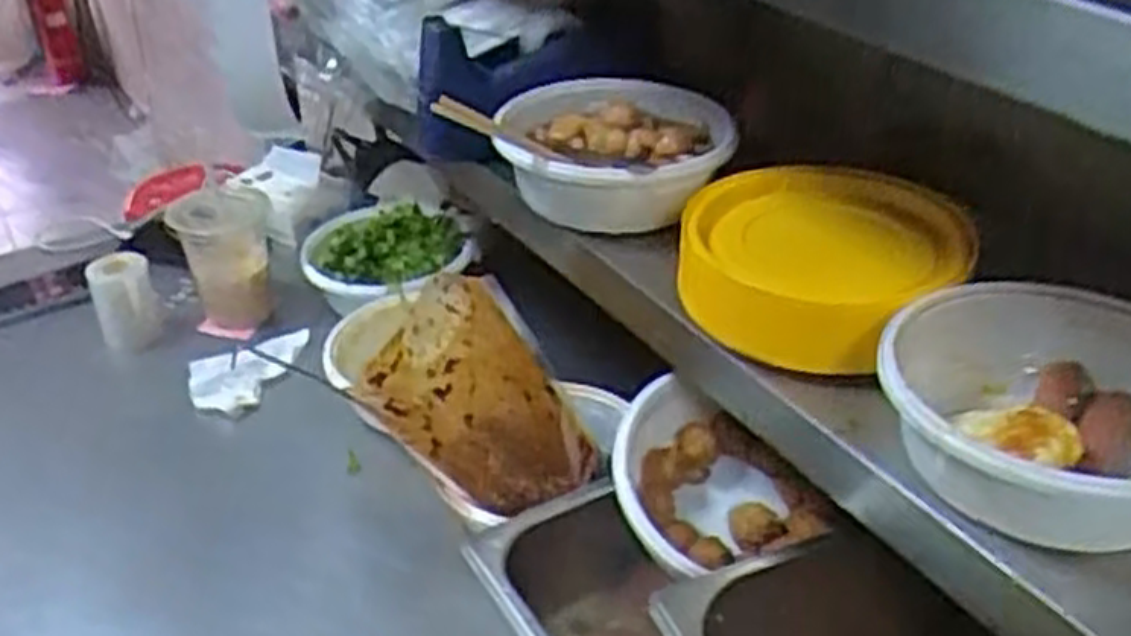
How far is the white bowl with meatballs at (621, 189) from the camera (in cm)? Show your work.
Opposite edges: (491, 140), (738, 140)
Actual size ≈ 18.2 cm
Size in pixels = 738 − 491 = 247 px
Focal length ≈ 1130 px
Distance = focal length × actual size / size in pixels = 1130 × 18.2 / 247 = 83.3 cm
